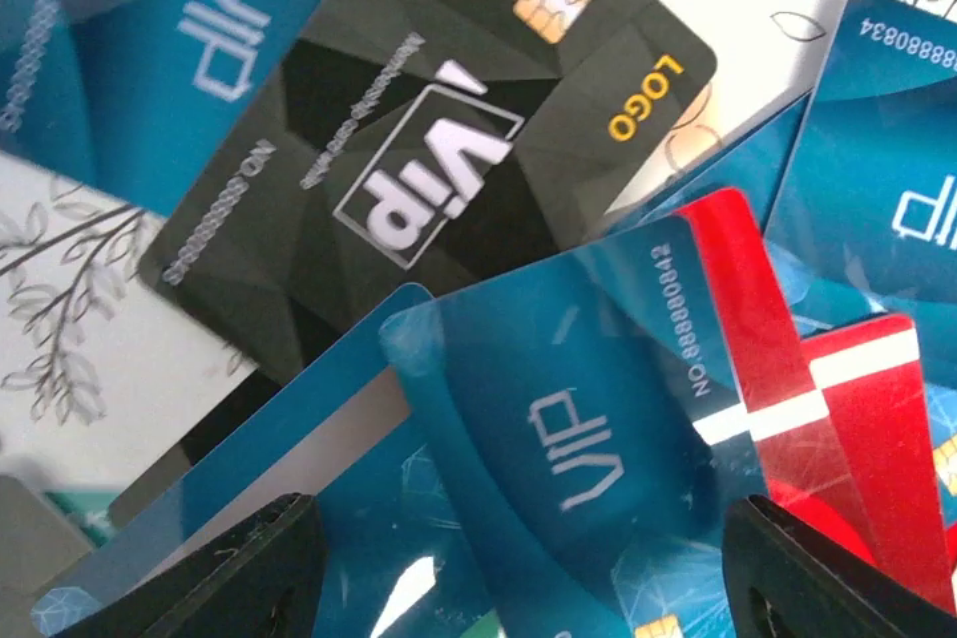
Sideways direction to move the gripper toward the black VIP card @ (452, 126)? -> left
Is the blue VIP card @ (561, 364) down or up from the black VIP card @ (452, 126), going by the image? -> down
